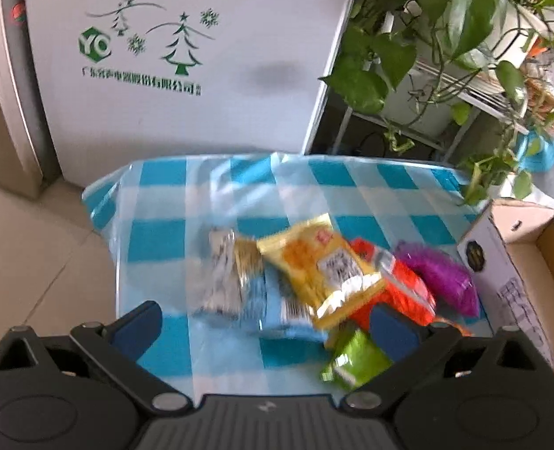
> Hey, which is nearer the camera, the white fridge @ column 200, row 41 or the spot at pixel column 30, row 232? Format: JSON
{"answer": "white fridge @ column 200, row 41"}
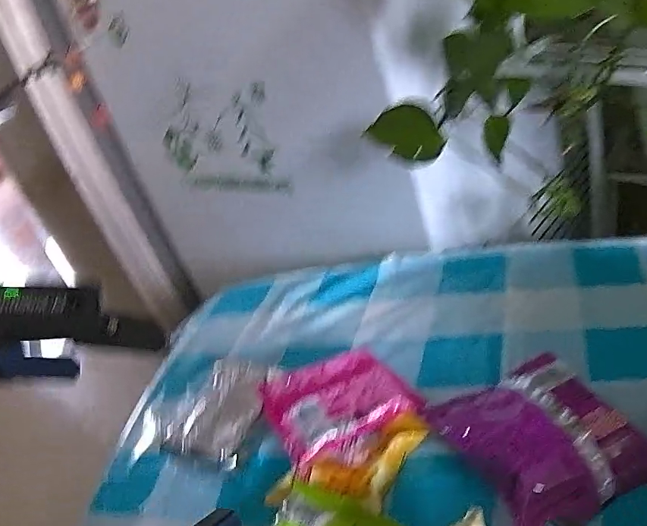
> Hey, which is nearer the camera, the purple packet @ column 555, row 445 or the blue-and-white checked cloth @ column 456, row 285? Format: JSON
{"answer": "purple packet"}
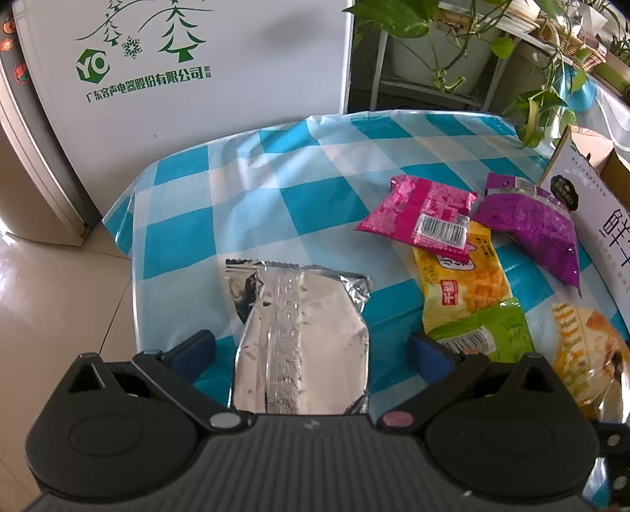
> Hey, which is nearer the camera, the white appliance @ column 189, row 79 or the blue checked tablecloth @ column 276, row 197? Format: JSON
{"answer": "blue checked tablecloth"}
